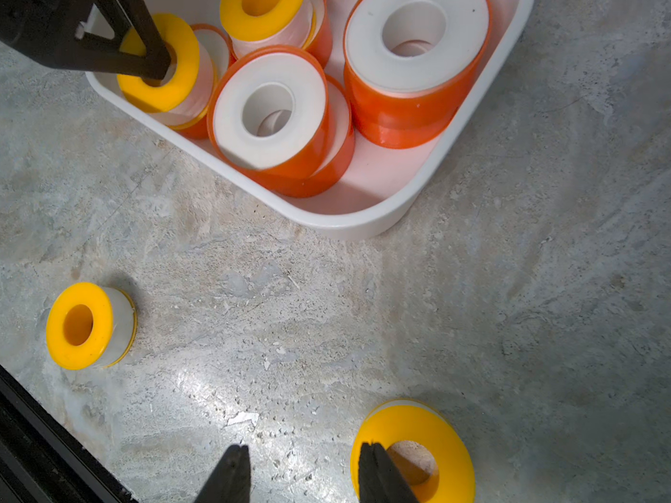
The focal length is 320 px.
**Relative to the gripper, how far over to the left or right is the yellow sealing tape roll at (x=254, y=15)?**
3.0 centimetres to the left

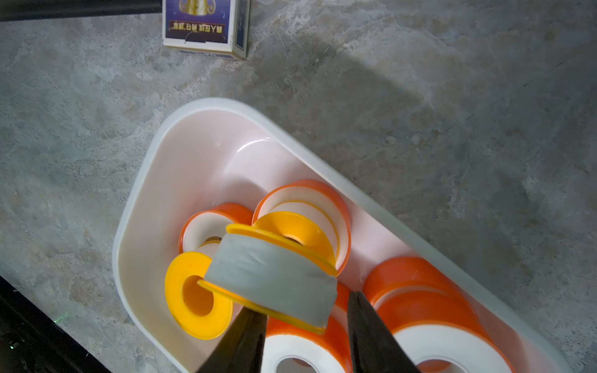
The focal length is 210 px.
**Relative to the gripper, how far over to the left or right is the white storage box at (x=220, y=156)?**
6.7 centimetres to the left

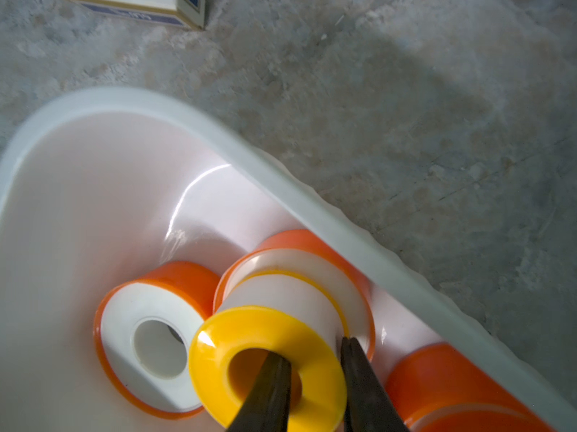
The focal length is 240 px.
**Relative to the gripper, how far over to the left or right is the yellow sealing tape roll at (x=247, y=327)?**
1.8 centimetres to the left

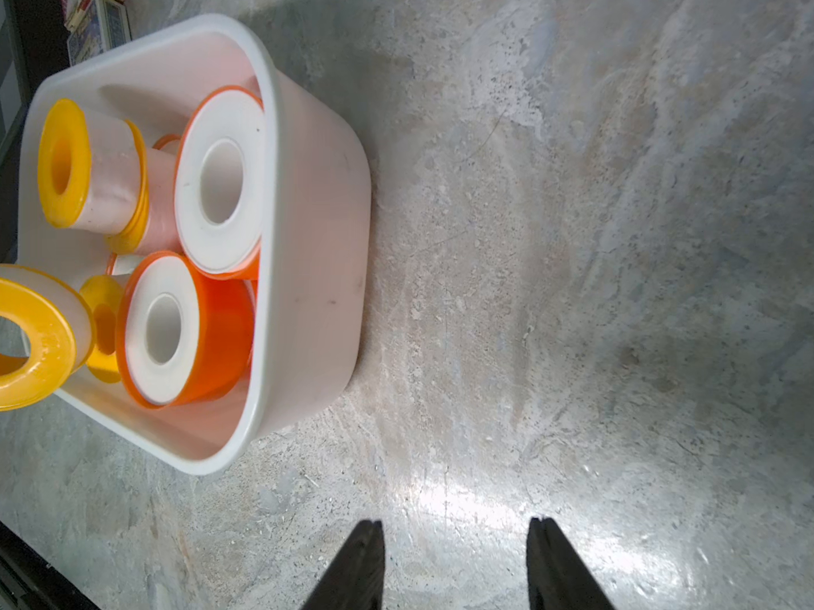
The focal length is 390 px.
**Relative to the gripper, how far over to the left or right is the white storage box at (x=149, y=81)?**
14.3 centimetres to the left

